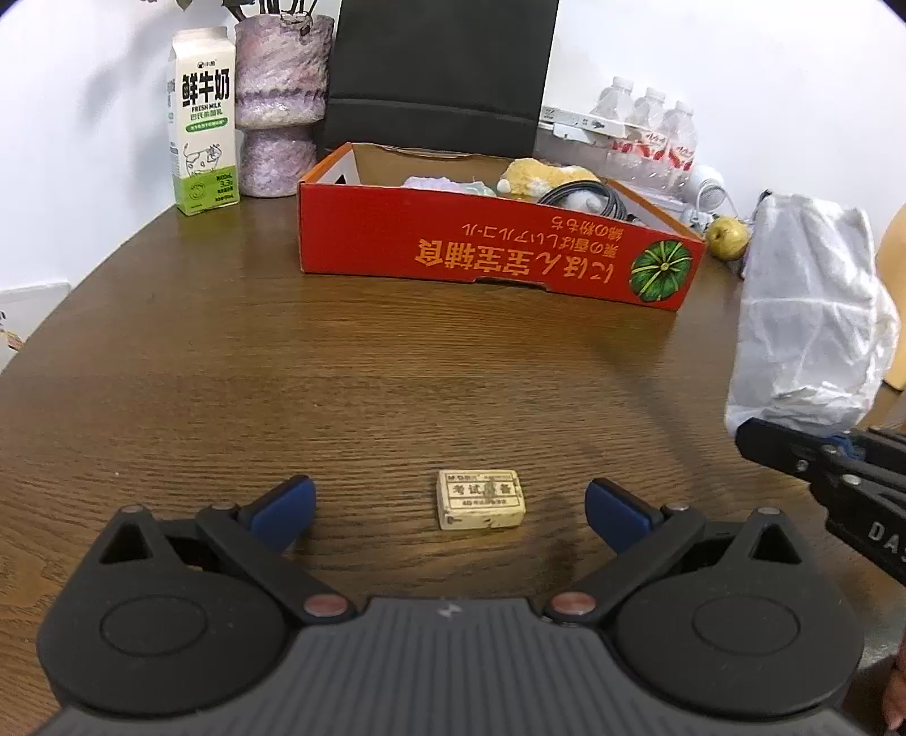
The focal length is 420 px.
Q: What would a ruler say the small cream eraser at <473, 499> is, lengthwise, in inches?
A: That's around 1.3 in.
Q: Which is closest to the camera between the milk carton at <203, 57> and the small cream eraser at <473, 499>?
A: The small cream eraser is the nearer one.
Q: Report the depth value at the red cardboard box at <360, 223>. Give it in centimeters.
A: It's about 27.3 cm away.
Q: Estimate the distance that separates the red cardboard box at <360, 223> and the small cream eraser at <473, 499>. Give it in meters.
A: They're about 0.207 m apart.
